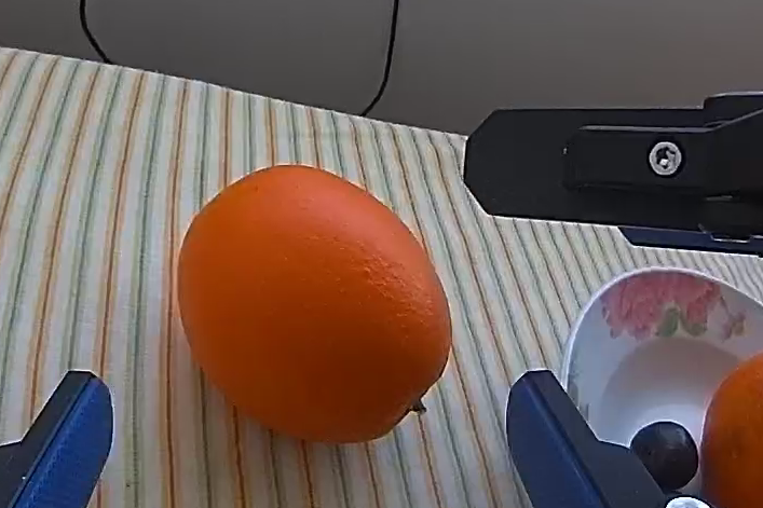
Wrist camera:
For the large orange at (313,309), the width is 7.0 centimeters.
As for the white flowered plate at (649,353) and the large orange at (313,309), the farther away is the white flowered plate.
